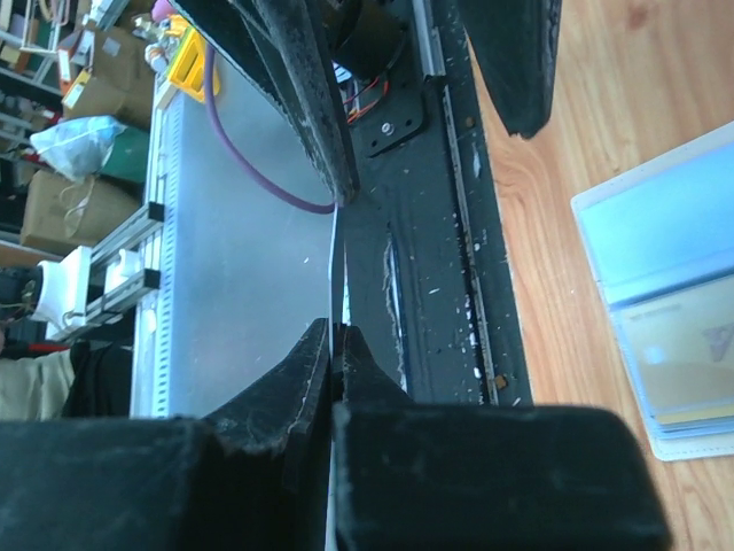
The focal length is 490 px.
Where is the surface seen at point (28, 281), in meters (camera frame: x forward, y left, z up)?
(0.890, 0.627, -0.012)

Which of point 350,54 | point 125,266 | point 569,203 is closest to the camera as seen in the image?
point 569,203

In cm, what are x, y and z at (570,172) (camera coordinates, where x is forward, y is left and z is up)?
(32.3, -13.3, 6.7)

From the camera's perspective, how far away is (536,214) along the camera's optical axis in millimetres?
335

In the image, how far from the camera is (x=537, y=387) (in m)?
0.31

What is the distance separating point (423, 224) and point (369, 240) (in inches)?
2.22

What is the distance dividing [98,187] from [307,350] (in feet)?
11.31

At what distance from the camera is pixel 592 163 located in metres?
0.31

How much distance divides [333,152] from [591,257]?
0.24m

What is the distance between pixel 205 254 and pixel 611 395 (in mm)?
519

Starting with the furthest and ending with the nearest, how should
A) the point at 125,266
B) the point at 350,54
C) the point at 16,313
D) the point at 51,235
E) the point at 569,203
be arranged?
the point at 51,235, the point at 16,313, the point at 125,266, the point at 350,54, the point at 569,203

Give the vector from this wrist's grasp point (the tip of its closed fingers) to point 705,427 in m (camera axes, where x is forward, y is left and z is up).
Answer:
(0.094, -0.175, -0.057)

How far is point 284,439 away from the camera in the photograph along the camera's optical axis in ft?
0.21

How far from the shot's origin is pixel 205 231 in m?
0.67

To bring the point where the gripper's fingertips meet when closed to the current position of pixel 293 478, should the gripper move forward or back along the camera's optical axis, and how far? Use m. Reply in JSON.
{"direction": "back", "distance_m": 0.085}

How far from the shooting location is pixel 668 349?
258 millimetres

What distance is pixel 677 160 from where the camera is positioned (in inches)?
10.88

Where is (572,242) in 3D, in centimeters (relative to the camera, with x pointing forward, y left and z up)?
(31.4, -13.0, 2.1)

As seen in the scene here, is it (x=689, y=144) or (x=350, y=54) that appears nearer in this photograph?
(x=689, y=144)

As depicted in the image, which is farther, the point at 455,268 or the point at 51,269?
the point at 51,269

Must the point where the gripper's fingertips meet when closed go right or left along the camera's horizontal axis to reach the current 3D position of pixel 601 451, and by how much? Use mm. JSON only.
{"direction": "right", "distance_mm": 25}

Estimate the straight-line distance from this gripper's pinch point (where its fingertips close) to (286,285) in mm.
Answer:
371

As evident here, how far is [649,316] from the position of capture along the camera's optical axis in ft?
0.88

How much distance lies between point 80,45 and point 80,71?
0.22 meters

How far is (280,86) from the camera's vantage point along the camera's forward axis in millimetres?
120

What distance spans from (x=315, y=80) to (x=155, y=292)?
71.3cm

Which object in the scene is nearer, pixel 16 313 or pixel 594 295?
pixel 594 295
